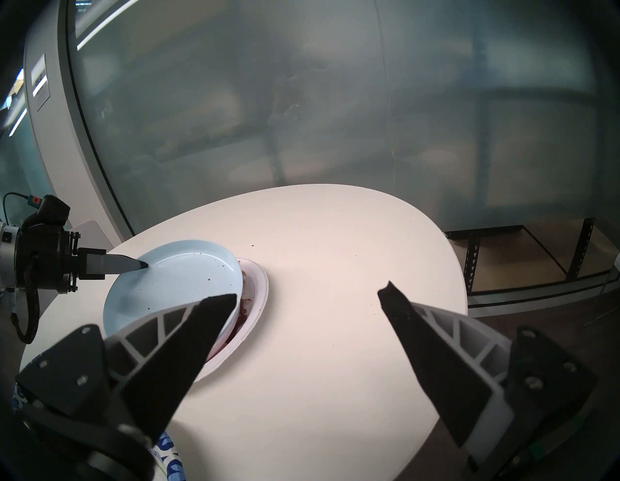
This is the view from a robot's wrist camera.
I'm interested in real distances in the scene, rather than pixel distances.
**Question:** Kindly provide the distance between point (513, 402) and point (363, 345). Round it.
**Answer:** Roughly 21 cm.

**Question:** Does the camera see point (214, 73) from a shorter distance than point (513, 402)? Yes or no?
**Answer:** No.

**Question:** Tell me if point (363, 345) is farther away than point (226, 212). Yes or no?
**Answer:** No.

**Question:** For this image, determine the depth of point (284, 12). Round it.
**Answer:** Roughly 63 cm.

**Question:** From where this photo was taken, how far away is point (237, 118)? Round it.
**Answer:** Roughly 84 cm.

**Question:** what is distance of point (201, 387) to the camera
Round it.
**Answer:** Roughly 23 cm.

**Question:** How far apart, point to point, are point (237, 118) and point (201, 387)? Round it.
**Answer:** Roughly 86 cm.

